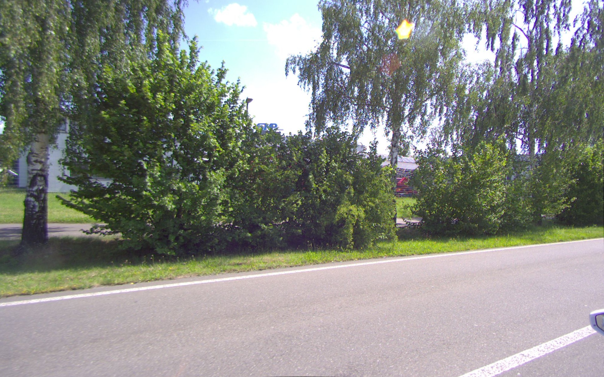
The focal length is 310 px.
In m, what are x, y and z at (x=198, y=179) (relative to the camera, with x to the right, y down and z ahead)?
(-2.46, -0.25, 7.17)

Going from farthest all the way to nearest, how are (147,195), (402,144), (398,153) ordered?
(398,153)
(402,144)
(147,195)

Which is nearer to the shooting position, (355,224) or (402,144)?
(355,224)

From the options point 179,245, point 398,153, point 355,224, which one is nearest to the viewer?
point 179,245

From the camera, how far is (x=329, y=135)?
9.14 meters

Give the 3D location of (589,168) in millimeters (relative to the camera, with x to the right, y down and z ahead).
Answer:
(14506, -1104, 15771)

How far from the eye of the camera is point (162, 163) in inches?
250

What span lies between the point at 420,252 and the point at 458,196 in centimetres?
446

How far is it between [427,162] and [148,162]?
10.1 m

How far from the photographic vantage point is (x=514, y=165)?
47.0 ft

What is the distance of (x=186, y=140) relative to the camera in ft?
21.3

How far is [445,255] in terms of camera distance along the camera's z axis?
699 centimetres

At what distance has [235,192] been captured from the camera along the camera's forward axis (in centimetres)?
719

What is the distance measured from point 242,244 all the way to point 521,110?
15.9 meters

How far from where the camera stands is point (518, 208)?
12.3 m

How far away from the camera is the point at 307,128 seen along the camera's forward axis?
34.1 ft

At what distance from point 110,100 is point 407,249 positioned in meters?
7.45

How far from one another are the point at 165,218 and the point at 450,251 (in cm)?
678

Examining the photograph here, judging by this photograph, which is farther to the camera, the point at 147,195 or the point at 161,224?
the point at 161,224

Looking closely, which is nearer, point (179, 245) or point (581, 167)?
point (179, 245)

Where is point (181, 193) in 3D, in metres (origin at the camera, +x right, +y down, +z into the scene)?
(-3.00, 0.07, 7.53)

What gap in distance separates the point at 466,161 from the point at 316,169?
5.75 metres

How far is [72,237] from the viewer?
24.7 feet
